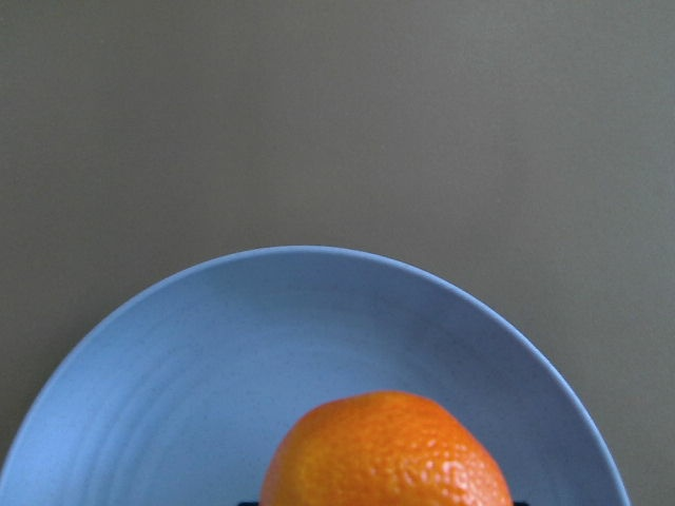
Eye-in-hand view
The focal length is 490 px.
Camera-to-spot at (520, 197) range? Measure in centimeters. Tell me briefly.
Answer: Depth: 20.3 centimetres.
Depth reading at the spot at (474, 458)? Measure in centimeters. Tell me briefly.
Answer: About 12.3 centimetres.
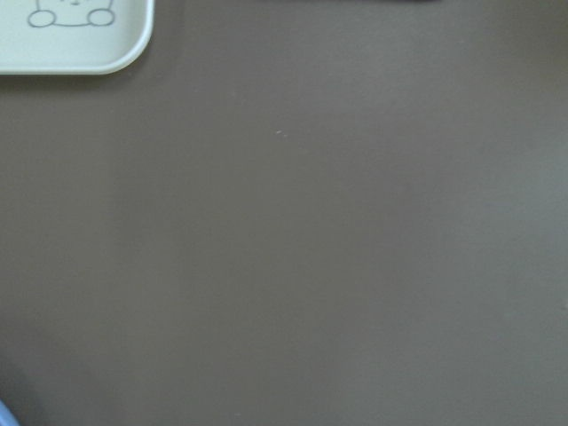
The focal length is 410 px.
Camera-to-spot at (404, 226) range? Measure in centimeters. Tell me briefly.
Answer: Depth: 25.1 centimetres.
Depth reading at the spot at (139, 135)? Measure in centimeters. Tell me briefly.
Answer: About 26.6 centimetres.
